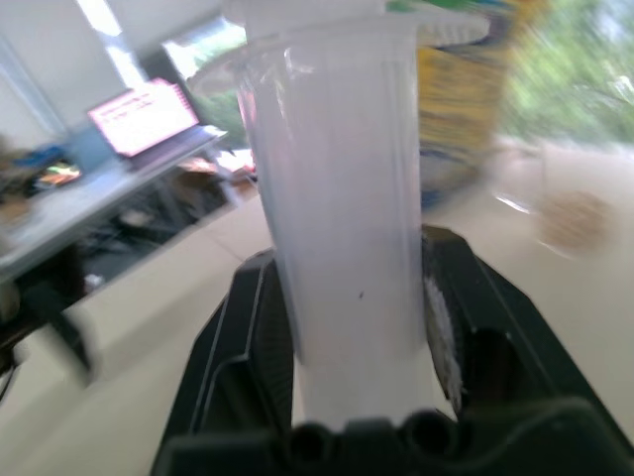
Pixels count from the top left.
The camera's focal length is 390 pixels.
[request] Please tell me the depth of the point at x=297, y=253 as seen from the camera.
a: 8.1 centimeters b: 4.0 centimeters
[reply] a
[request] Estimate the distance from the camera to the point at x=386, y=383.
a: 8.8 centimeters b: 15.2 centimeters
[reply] a
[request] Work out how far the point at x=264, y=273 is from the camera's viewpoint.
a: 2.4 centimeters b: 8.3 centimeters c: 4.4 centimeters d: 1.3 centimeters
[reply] b
